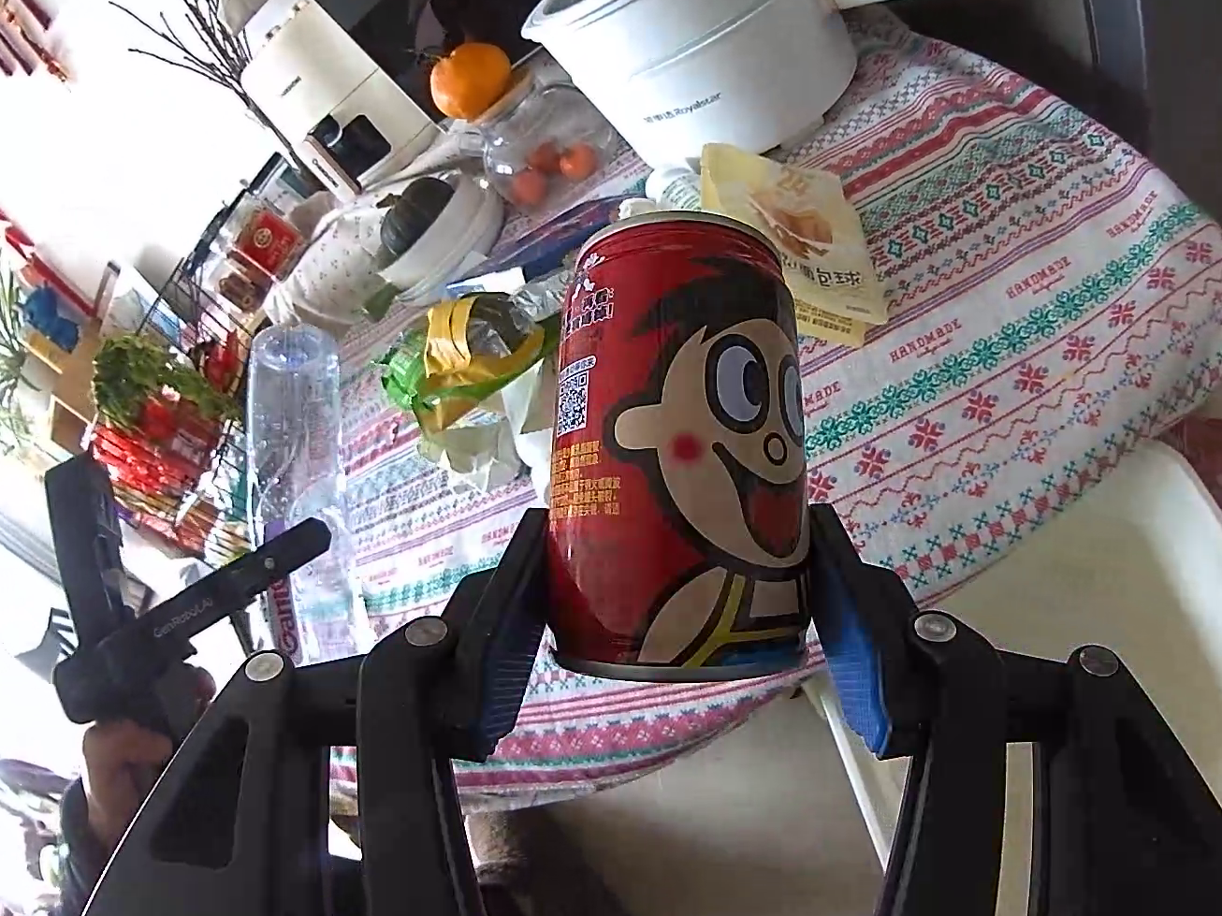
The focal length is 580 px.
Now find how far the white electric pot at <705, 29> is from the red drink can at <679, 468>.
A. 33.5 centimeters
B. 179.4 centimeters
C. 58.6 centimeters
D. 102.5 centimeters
A. 33.5 centimeters
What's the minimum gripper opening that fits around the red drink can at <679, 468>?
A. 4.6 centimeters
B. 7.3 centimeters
A. 4.6 centimeters
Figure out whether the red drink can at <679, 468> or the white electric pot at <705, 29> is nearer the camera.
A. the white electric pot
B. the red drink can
B. the red drink can
